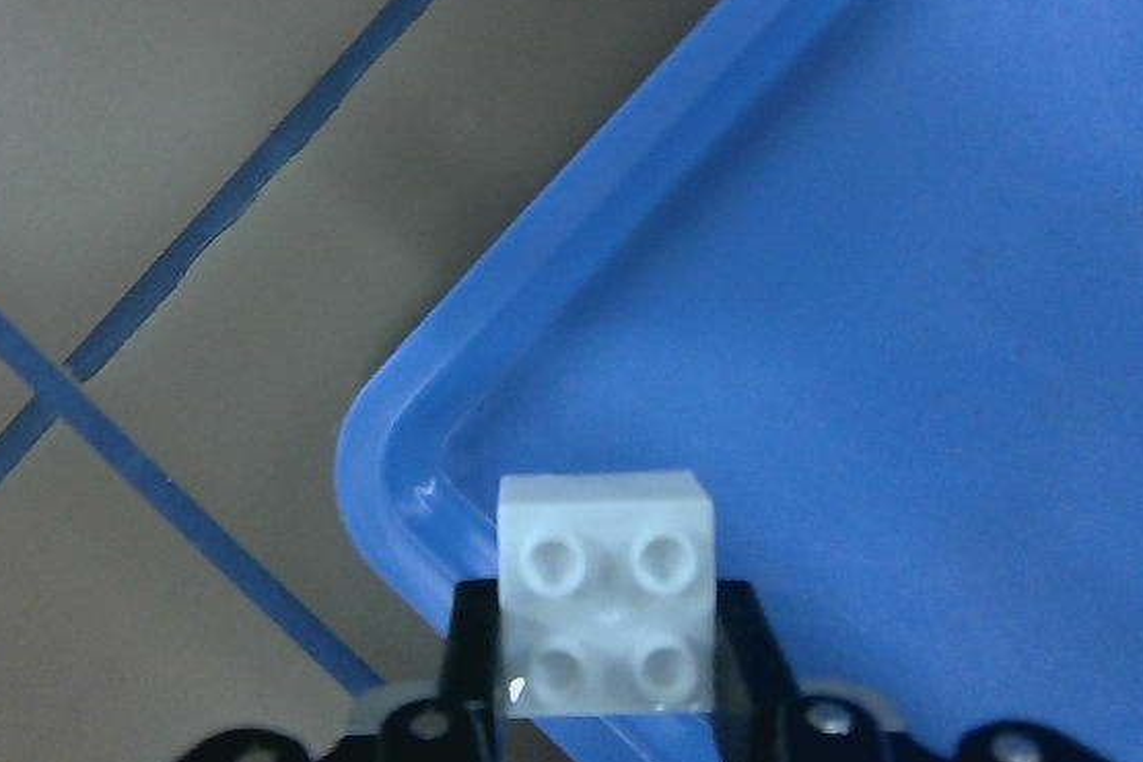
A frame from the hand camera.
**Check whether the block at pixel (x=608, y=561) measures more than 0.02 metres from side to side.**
Yes.

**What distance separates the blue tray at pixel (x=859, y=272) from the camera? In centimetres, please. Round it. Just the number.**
26

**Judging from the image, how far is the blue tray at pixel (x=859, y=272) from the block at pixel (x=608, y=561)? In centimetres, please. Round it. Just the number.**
15

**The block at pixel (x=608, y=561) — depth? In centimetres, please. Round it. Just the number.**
14

